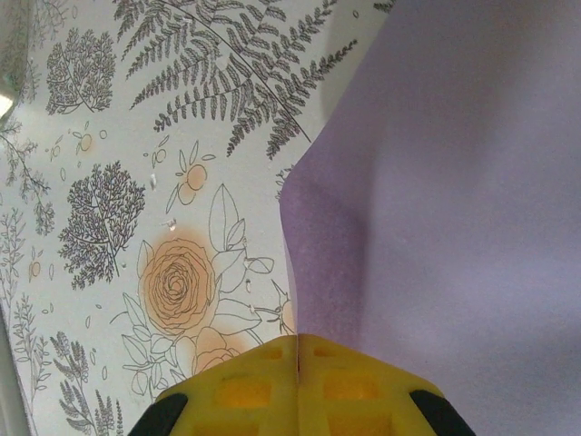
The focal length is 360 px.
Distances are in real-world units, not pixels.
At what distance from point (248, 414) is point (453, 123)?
88 millimetres

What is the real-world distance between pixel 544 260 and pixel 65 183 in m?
0.210

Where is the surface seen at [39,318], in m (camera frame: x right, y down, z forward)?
(-0.130, 0.051, 0.179)

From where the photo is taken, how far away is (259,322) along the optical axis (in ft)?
0.399

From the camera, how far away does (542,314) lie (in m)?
0.086

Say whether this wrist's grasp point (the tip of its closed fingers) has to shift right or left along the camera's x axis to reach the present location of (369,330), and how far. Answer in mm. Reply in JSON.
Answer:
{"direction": "right", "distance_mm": 21}

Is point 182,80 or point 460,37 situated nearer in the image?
point 460,37

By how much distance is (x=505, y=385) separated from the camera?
3.45 inches

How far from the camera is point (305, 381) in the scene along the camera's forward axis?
0.219 ft

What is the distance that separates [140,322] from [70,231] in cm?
6.9

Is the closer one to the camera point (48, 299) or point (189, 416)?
point (189, 416)

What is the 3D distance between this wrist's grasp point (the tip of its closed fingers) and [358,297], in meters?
0.025

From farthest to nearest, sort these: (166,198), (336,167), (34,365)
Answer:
(34,365)
(166,198)
(336,167)

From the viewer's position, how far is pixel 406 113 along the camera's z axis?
10.5 cm

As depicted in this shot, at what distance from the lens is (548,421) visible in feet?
0.272

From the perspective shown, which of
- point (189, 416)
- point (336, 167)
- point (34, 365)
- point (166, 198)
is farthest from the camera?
point (34, 365)

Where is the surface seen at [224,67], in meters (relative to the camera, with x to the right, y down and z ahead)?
(-0.028, -0.062, 0.146)

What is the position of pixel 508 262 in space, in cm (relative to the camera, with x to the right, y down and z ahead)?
(5.6, 1.1, 9.1)

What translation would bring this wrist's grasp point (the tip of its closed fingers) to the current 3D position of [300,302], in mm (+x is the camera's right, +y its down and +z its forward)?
(1, -8, 21)

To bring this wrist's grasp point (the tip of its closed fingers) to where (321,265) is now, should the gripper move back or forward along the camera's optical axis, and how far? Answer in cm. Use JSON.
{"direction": "forward", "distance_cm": 1.8}

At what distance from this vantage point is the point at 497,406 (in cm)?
8.8

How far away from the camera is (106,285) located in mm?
160

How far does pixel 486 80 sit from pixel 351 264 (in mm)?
63

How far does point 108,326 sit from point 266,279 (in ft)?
0.274

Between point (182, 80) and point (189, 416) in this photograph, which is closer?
point (189, 416)

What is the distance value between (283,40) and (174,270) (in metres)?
0.099

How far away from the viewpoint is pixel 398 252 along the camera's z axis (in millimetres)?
102
